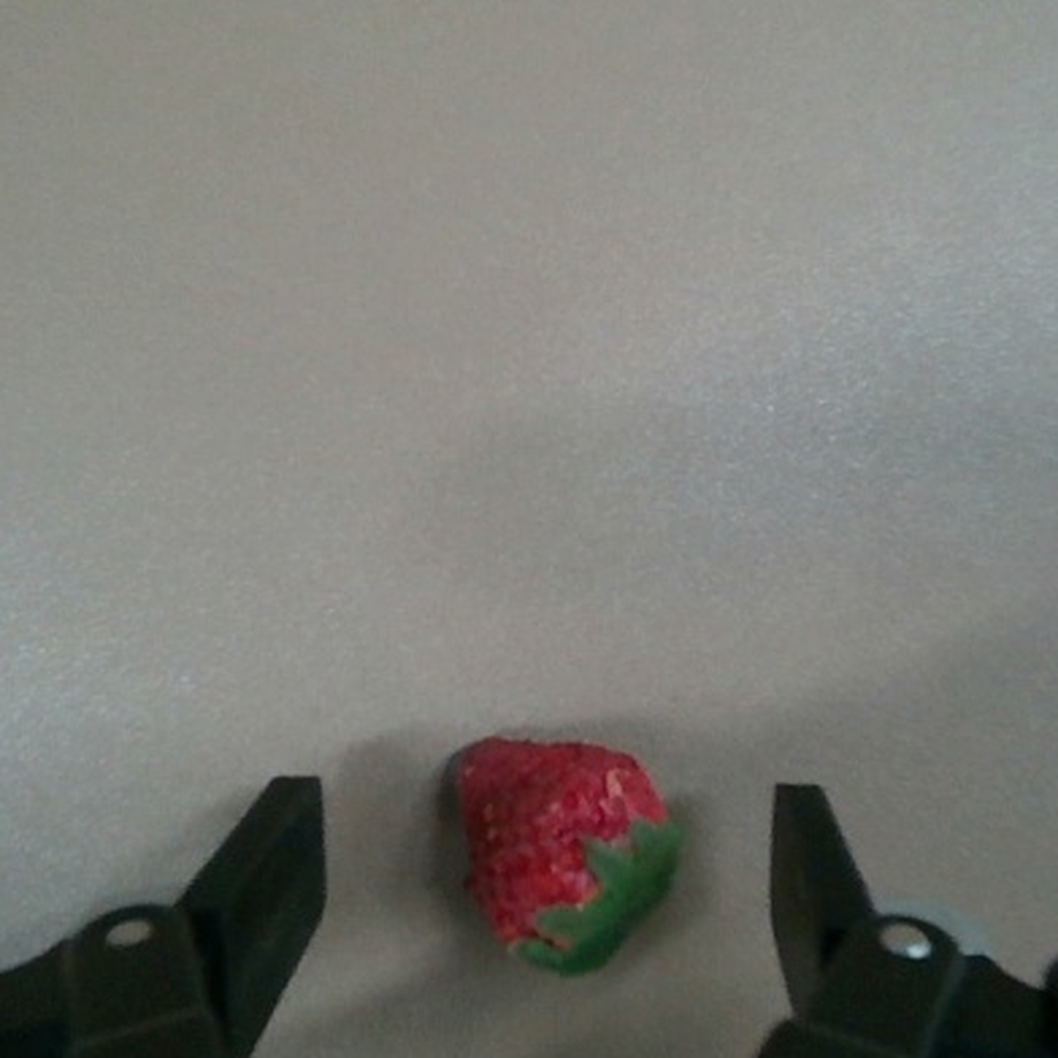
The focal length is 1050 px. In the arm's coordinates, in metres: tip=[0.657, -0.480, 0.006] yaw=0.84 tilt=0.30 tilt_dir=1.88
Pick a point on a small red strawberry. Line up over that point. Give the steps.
Small red strawberry: pixel (577, 842)
Where the gripper would land: (546, 865)
Offset right in the image ≈ 0.003 m
Offset up in the image ≈ 0.007 m
Image right, in the arm's axes = (cos(yaw), sin(yaw)) = (cos(0.84), sin(0.84)) = (0.667, 0.745)
Image up, in the arm's axes = (-sin(yaw), cos(yaw)) = (-0.745, 0.667)
Move = offset right · image right + offset up · image up = 0.003 · (0.667, 0.745) + 0.007 · (-0.745, 0.667) = (-0.003, 0.007) m
Target = tip + move = (0.657, -0.480) + (-0.003, 0.007) = (0.654, -0.473) m
Length of the move = √((-0.003)² + 0.007²) = 0.008 m
Lined up before moving (within 0.02 m)? 0.008 < 0.02, so yes
